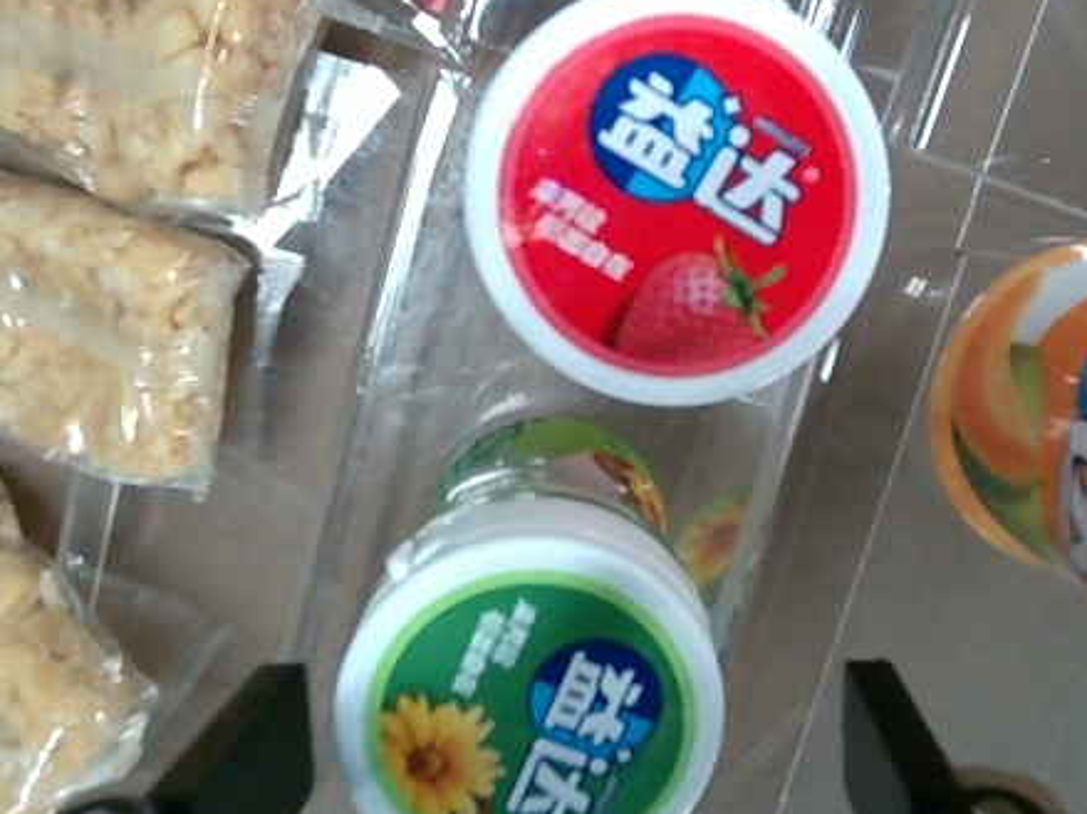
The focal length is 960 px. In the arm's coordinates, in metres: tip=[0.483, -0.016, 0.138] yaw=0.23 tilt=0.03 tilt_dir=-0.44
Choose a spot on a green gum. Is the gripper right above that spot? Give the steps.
Green gum: pixel (528, 723)
Where the gripper would land: (584, 675)
Error right in the image ~ -0.006 m
Error up in the image ~ 0.005 m (as if seen from straight overhead; perspective puts the point's pixel below the landing spot)
Image right, in the arm's axes = (cos(yaw), sin(yaw)) = (cos(0.23), sin(0.23)) = (0.974, 0.228)
Image up, in the arm's axes = (-sin(yaw), cos(yaw)) = (-0.228, 0.974)
Move = error right * image right + error up * image up = -0.006 * (0.974, 0.228) + 0.005 * (-0.228, 0.974) = (-0.007, 0.004) m
Goal = tip + move = (0.483, -0.016) + (-0.007, 0.004) = (0.476, -0.012) m
Length of the move = sqrt((-0.007)**2 + 0.004**2) = 0.008 m
Lined up (within 0.02 m)? 0.008 < 0.02, so yes
